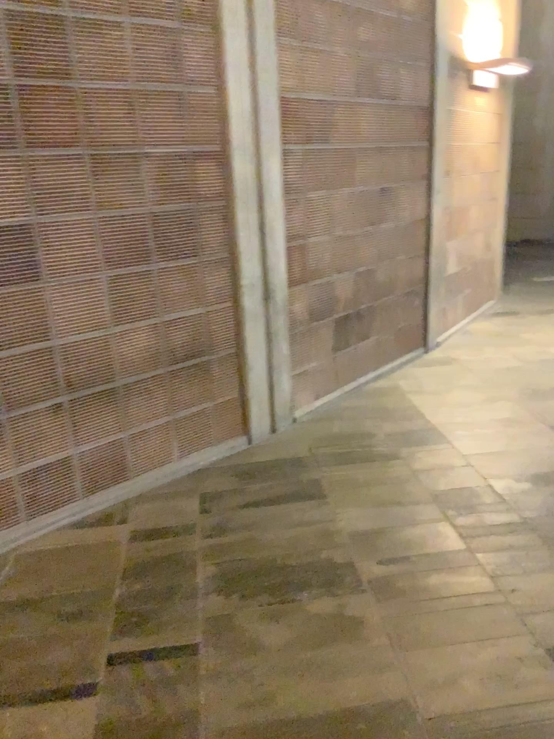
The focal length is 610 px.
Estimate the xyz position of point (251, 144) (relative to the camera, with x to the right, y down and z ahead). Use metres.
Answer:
(-0.12, -1.07, 3.03)

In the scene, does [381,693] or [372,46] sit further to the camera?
[372,46]

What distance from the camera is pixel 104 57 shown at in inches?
96.9

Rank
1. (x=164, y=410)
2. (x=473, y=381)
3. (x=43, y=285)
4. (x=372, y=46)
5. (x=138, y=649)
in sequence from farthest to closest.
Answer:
(x=473, y=381) → (x=372, y=46) → (x=164, y=410) → (x=43, y=285) → (x=138, y=649)

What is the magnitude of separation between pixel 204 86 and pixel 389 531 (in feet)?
7.00

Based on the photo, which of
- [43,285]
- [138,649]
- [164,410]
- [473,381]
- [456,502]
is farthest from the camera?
[473,381]

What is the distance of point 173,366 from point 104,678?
1472 mm

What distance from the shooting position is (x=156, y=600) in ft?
7.27

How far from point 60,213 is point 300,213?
4.51 ft

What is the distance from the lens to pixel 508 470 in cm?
298

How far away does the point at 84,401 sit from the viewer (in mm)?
2725

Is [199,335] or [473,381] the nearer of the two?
[199,335]

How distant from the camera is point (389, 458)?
3186mm

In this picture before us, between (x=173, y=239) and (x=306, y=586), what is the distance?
163 centimetres

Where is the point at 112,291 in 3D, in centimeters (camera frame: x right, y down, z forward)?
(-72, -31, 271)

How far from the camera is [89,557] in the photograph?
8.12 ft

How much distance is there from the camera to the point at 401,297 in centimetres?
443

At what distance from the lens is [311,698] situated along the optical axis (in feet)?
5.82

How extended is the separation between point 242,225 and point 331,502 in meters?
1.43

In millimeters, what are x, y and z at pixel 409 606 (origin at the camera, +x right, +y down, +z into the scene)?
(462, 844, 2115)

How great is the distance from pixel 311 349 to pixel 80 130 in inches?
70.6

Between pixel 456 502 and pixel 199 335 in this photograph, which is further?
pixel 199 335

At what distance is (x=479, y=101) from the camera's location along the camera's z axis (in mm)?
4988
